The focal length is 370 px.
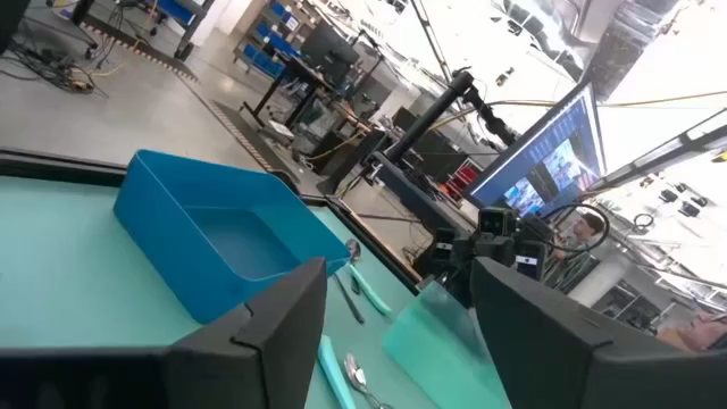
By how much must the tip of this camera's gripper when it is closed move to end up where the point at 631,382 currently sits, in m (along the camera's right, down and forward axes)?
(0.027, 0.005, -0.059)

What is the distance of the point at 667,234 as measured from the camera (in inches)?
134.16

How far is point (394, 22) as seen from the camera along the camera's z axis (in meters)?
4.206

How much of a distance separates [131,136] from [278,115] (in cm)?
234.1

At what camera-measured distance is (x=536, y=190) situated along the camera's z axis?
3.678ft

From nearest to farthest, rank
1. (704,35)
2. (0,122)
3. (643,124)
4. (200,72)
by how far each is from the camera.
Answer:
(0,122) → (704,35) → (643,124) → (200,72)

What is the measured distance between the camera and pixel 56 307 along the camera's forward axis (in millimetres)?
255

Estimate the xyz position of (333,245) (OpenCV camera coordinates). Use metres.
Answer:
(-0.050, 0.057, 0.549)

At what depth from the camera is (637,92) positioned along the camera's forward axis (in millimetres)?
3068

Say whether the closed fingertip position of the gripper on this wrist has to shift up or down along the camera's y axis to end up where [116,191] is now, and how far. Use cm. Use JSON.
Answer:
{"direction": "up", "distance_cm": 3.7}

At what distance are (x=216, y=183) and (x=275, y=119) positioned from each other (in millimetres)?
4264

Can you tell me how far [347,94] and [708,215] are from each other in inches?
145.17

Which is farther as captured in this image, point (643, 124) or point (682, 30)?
point (643, 124)

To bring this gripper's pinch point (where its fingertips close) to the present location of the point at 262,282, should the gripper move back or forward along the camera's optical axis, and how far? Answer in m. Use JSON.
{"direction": "forward", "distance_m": 0.219}

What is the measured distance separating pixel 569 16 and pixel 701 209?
82.12 inches

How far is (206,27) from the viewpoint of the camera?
461.8cm

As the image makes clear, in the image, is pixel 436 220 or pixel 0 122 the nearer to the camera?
pixel 436 220

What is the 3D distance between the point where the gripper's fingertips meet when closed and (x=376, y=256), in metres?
0.731

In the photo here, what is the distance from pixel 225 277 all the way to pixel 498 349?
0.271m

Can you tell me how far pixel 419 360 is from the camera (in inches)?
18.81

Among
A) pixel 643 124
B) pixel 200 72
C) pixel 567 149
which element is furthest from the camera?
pixel 200 72

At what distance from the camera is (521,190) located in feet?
3.574

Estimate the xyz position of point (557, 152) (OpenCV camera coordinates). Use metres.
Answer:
(0.546, -0.158, 1.049)

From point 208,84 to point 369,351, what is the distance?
15.491 feet

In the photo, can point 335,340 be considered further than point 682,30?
No

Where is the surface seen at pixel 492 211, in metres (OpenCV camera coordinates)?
(0.217, 0.007, 0.636)

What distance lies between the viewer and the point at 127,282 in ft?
1.030
